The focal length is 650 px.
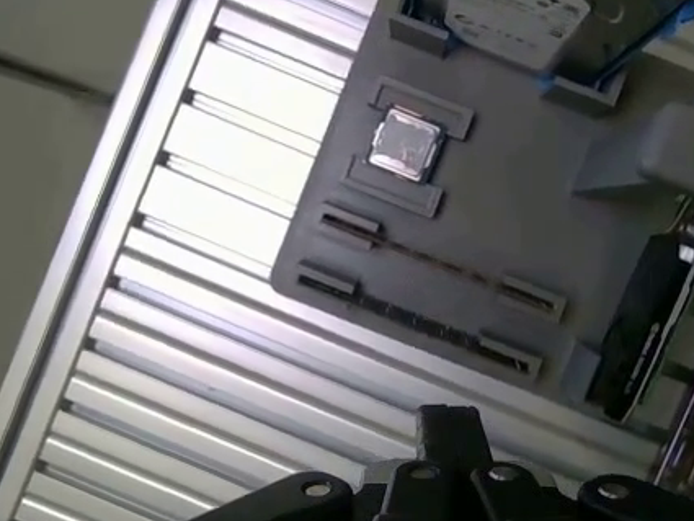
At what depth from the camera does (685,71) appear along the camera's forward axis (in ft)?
1.141

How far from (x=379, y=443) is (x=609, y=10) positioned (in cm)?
26.5

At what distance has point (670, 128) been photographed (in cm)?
22.1

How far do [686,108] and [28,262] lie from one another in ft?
4.014

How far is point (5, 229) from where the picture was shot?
48.24 inches

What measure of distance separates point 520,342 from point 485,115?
131 mm

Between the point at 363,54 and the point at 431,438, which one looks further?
the point at 363,54

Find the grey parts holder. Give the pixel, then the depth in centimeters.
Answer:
(534,188), 35.9 centimeters

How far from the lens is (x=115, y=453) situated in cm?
40.3

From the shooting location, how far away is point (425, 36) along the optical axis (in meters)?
0.330

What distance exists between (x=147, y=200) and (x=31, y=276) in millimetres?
951

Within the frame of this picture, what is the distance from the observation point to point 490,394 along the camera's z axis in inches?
14.84

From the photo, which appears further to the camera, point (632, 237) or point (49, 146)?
point (49, 146)

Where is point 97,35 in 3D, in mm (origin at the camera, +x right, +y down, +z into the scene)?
(-460, -417, 1208)

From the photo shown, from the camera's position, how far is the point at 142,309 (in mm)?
395

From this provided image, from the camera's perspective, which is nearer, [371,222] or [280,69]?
[371,222]

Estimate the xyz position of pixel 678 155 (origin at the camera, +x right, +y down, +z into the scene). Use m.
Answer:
(0.120, -0.038, 0.222)

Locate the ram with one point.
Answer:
[431,263]

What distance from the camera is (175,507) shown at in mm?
401
